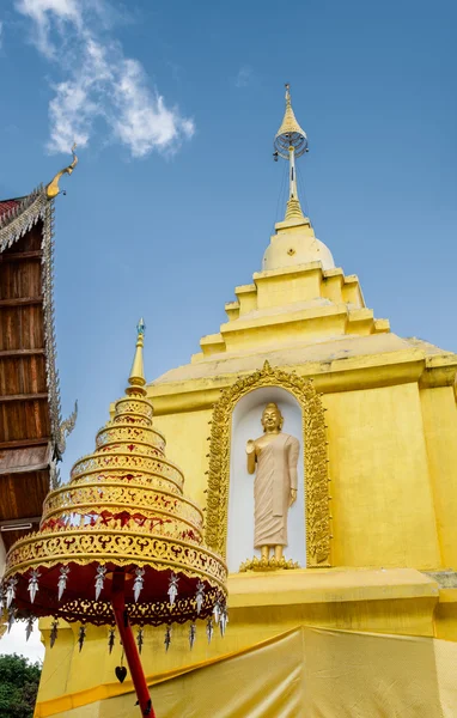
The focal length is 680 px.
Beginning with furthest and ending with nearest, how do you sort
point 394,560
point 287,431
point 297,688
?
point 287,431, point 394,560, point 297,688

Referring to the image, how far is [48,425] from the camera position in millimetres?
9453

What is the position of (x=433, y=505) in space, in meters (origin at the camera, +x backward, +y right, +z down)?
(-7.13, 2.14, 1.53)

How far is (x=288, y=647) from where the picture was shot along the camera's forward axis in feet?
19.0

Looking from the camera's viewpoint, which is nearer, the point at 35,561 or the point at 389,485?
the point at 35,561

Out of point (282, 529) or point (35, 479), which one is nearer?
point (282, 529)

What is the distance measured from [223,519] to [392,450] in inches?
80.1

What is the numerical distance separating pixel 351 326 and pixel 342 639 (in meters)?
5.56

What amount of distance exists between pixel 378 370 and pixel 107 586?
14.3 feet

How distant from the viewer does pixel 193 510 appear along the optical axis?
500cm

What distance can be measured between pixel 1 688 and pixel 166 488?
964 inches

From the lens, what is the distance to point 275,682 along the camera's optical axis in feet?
18.5

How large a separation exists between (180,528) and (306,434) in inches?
132

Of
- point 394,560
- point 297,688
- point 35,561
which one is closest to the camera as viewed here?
point 35,561

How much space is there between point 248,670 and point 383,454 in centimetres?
287

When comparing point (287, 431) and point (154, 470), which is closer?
point (154, 470)

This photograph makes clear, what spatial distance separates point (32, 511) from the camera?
9930 mm

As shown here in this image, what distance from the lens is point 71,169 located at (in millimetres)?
8195

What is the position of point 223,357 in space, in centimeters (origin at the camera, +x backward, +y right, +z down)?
(-1025, -8, -3)

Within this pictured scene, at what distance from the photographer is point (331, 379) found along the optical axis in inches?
332

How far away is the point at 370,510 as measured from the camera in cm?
724

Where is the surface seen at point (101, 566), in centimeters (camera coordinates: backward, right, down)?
(-420, -78, 127)

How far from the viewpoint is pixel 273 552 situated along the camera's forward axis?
7258mm
